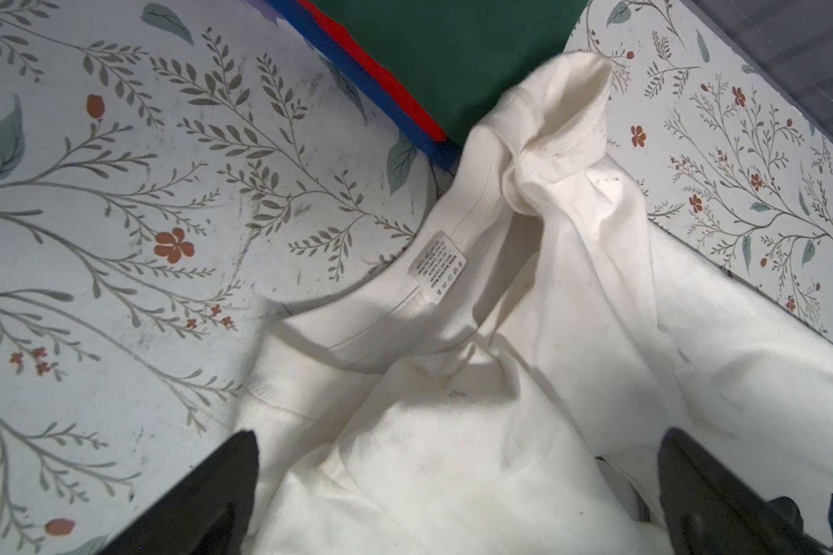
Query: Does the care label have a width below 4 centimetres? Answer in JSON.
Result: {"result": true}
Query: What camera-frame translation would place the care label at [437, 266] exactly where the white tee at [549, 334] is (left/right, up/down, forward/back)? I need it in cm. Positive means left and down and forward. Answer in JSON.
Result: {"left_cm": -6, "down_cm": 4, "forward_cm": 0}
